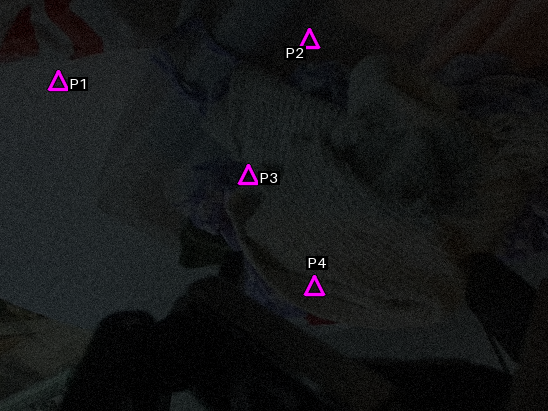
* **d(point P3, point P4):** 5 inches
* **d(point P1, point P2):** 12 inches
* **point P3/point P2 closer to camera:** Point P2
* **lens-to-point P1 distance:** 18 inches
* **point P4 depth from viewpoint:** 10 inches
